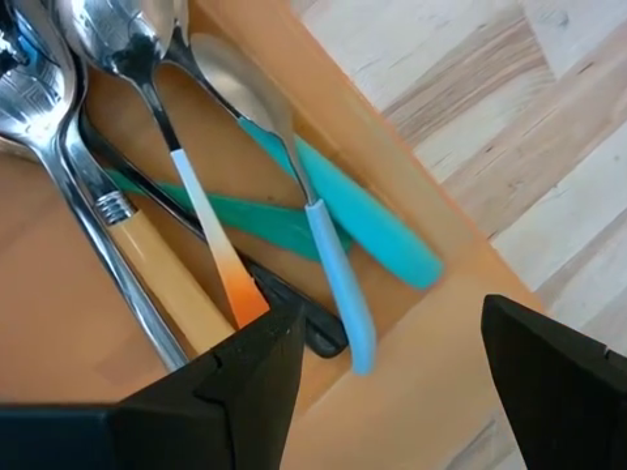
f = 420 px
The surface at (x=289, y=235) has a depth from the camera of 175 mm.
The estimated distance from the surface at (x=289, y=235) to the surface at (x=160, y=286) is 53 mm.
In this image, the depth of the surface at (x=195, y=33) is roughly 142 mm.
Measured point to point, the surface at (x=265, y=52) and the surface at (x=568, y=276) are 192 mm apart.
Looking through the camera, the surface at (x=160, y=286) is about 166 mm away.
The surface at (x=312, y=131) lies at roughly 169 mm from the camera.
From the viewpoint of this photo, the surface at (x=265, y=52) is 158 mm away.
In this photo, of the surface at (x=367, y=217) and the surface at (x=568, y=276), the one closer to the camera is the surface at (x=367, y=217).
